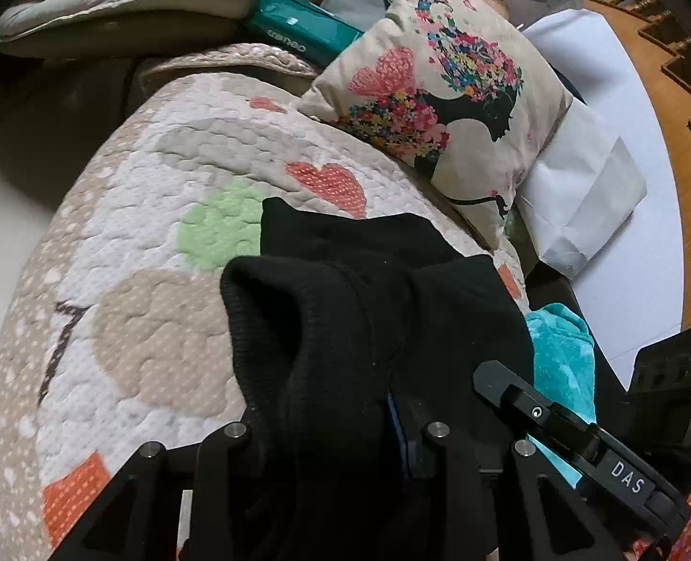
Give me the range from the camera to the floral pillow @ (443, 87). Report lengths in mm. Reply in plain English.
The floral pillow @ (443, 87) has a depth from the camera of 290 millimeters.

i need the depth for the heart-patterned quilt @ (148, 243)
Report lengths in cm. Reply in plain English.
From the lens, the heart-patterned quilt @ (148, 243) is about 14.8 centimeters away.

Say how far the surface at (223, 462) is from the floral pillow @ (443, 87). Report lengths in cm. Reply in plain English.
The surface at (223, 462) and the floral pillow @ (443, 87) sit about 39.9 centimeters from each other.

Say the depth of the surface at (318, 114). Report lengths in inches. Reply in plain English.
Seen from the camera, the surface at (318, 114) lies at a depth of 12.6 inches.

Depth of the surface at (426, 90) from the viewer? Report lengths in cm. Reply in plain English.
The surface at (426, 90) has a depth from the camera of 29.1 centimeters.

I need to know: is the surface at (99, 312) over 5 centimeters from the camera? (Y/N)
Y

